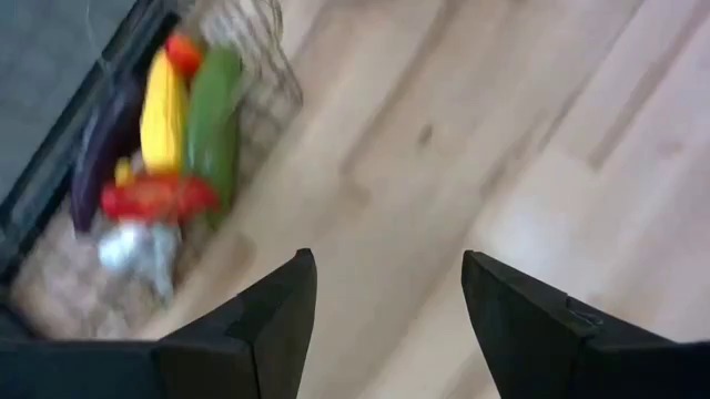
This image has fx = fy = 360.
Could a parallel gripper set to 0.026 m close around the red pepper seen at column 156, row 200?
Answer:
No
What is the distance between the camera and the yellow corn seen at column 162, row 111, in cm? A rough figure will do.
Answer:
About 31 cm
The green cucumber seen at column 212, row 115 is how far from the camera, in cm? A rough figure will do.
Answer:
About 30 cm
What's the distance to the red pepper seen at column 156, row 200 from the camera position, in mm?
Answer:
About 273 mm
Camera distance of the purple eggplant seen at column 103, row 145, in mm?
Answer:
About 319 mm
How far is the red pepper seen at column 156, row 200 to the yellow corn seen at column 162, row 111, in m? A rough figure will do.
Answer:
About 0.09 m
